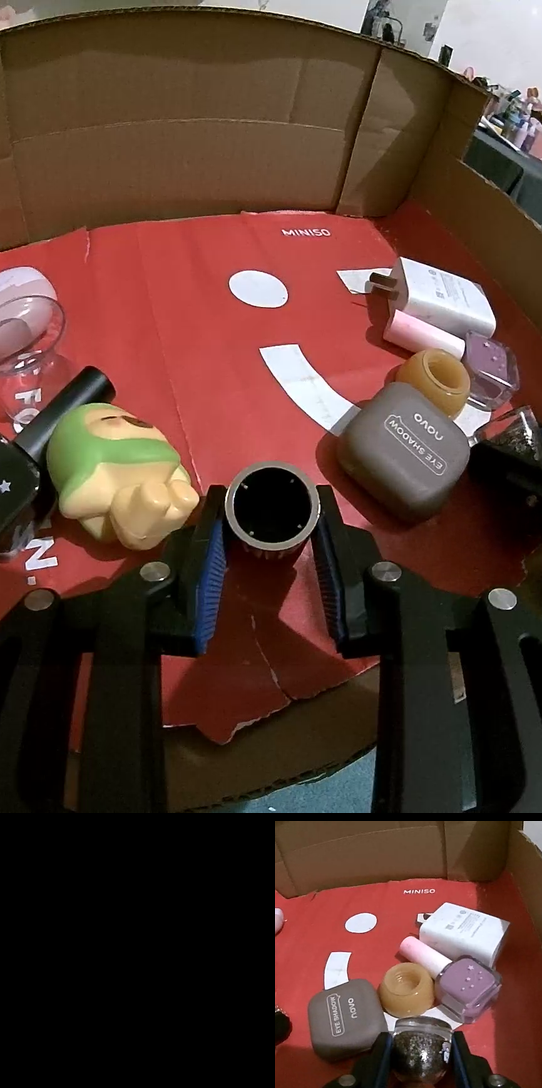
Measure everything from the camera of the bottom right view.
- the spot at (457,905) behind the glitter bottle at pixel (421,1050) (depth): 0.085 metres
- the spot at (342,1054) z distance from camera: 0.119 metres
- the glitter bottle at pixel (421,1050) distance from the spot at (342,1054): 0.051 metres
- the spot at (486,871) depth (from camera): 0.239 metres
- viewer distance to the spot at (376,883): 0.277 metres
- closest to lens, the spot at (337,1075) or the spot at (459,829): the spot at (337,1075)
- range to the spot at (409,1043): 0.103 metres
